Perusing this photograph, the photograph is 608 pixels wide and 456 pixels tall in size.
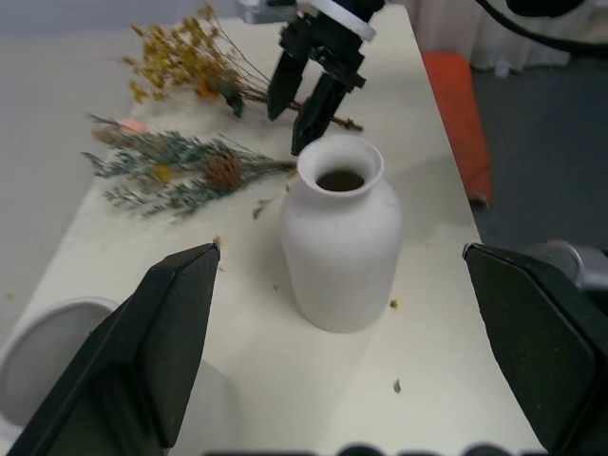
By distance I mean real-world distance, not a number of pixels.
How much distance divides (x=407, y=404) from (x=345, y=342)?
57 millimetres

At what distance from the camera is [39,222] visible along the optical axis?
36.7 centimetres

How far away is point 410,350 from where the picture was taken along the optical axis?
26.2 centimetres

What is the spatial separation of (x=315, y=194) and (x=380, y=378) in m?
0.141

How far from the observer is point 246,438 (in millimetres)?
235

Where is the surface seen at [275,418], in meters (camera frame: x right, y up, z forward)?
(-0.019, -0.122, 0.241)

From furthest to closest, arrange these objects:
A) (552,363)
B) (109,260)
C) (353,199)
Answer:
(109,260), (353,199), (552,363)

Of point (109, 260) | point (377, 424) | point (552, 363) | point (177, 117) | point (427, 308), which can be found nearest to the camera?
point (552, 363)

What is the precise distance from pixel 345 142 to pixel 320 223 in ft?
0.161

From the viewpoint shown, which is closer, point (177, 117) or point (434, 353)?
point (434, 353)

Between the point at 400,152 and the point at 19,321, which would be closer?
the point at 19,321

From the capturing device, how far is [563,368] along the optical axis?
2.53 inches

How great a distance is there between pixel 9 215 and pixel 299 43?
1.102 ft

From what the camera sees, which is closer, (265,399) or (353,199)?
(353,199)

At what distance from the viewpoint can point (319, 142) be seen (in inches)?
8.21

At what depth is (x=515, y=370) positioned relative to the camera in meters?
0.079

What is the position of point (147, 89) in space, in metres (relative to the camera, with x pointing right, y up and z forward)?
(-0.207, 0.188, 0.491)

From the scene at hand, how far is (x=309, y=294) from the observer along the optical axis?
0.242 metres

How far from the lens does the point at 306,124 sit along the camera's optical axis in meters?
0.328

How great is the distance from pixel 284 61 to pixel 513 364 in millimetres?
312

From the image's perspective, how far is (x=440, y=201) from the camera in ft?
1.125

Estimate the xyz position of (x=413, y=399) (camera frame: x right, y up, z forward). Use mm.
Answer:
(71, -110, 243)

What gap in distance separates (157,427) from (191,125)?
16.61 inches
